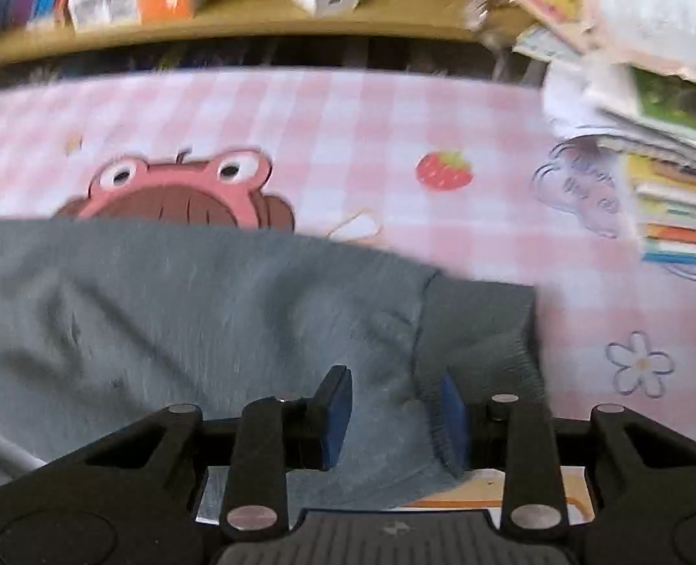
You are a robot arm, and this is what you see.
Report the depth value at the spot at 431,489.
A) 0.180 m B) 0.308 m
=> A
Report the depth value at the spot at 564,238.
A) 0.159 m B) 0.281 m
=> B
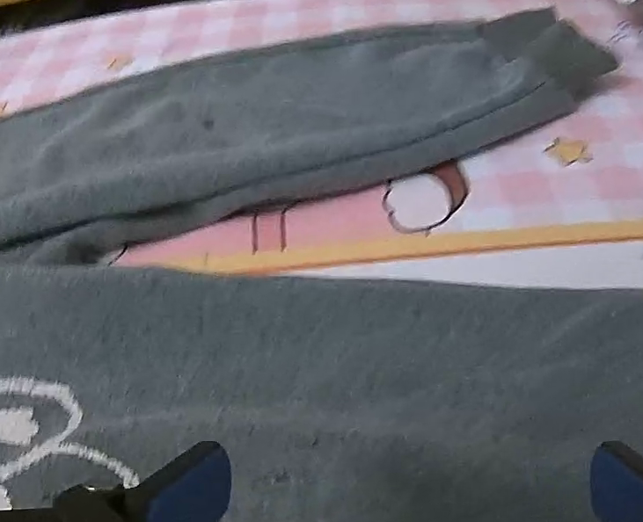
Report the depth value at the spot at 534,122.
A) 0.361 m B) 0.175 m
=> A
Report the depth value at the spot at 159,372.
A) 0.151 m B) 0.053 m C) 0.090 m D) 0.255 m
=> D
